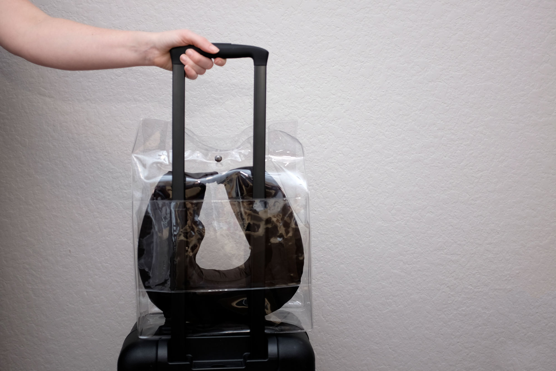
Of the handle grip and the black telescoping luggage handle at <257, 184>, the one you would call bigger is the black telescoping luggage handle.
Edge to edge, the dark brown travel neck pillow spans 28.0 centimetres.
A string stretched from the handle grip at <225, 52> to the black telescoping luggage handle at <257, 184> would measure 23.1 centimetres.
The true width of the clear plastic carrying case is 30.0 centimetres.
Edge to edge, the black telescoping luggage handle at <257, 184> spans 15.4 centimetres.
